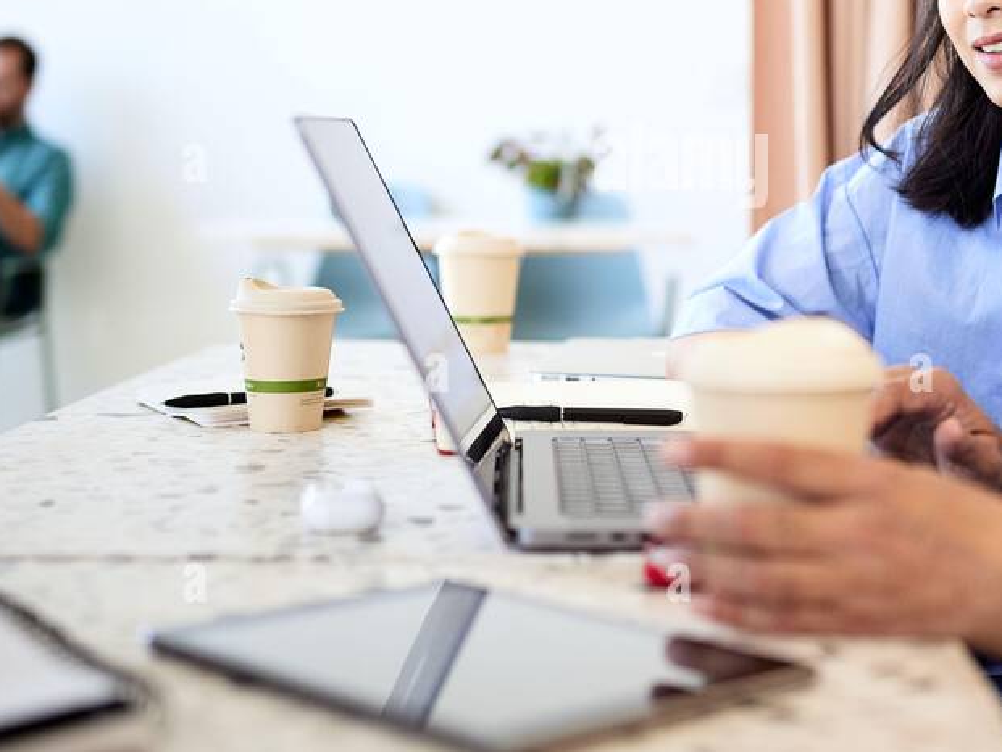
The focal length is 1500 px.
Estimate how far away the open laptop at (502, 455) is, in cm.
103.2
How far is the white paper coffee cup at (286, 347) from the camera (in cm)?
126.4
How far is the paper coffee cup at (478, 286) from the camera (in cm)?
179.8
